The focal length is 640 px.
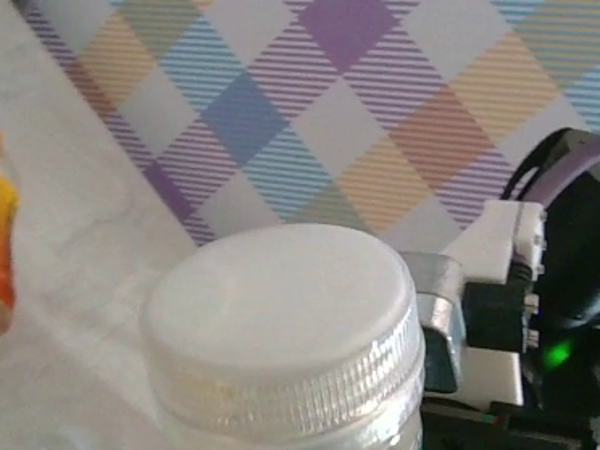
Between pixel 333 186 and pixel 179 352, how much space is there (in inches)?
28.33

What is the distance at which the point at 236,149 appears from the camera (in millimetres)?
829

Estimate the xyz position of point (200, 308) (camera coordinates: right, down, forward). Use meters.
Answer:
(-0.014, 0.012, 0.086)

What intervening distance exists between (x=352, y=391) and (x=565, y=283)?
17.6 centimetres

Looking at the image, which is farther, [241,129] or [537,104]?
[241,129]

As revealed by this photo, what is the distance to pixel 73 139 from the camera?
72.4cm

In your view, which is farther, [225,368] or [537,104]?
[537,104]

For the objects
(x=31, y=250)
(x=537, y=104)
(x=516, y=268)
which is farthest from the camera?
(x=537, y=104)

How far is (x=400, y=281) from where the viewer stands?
92 mm

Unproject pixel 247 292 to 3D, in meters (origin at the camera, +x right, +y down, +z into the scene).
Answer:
(-0.007, 0.010, 0.089)

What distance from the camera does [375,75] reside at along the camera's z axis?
2.479ft

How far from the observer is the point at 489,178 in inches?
28.76

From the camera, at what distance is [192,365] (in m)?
0.079

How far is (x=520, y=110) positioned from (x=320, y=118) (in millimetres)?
233

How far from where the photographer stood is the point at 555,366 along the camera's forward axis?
0.923ft

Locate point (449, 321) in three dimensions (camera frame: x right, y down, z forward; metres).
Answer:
(0.038, 0.025, 0.158)

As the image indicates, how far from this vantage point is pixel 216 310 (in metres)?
0.086

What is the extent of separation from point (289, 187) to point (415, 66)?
0.211 meters

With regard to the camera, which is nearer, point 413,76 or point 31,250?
point 31,250

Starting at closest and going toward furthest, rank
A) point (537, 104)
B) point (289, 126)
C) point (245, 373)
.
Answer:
point (245, 373)
point (537, 104)
point (289, 126)

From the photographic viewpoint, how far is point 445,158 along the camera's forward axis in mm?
743

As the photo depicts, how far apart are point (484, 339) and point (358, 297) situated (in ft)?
0.315

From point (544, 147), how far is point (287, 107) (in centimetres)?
57.8
